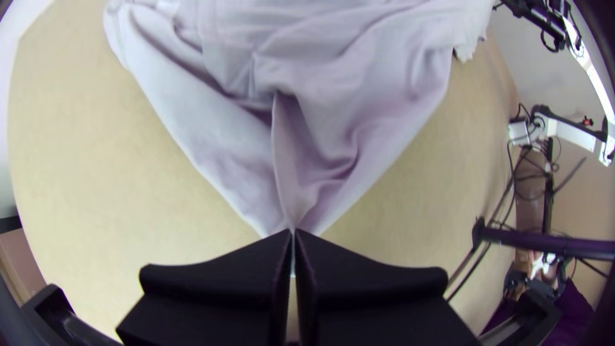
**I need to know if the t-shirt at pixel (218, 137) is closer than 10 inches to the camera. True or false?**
true

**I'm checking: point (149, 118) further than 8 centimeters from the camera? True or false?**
true

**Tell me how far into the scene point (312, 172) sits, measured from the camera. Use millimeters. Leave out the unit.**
188

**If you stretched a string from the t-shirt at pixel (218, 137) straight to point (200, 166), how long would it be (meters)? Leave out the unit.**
0.029

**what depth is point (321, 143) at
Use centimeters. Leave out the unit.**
19.2

